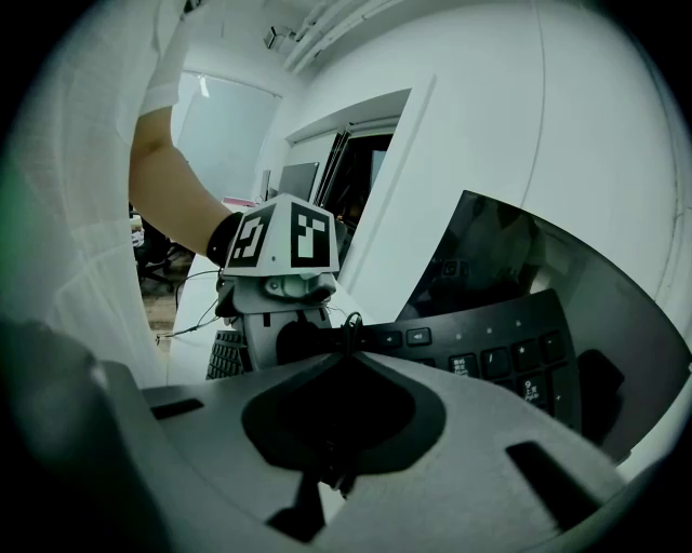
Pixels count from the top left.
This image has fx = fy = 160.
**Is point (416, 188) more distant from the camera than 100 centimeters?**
Nope

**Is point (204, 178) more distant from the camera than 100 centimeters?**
Yep

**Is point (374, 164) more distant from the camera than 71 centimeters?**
Yep

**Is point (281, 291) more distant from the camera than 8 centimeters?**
Yep

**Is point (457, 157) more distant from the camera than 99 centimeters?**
Nope

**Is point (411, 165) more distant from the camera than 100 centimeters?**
Nope

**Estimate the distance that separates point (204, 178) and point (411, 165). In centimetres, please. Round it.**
About 265 centimeters

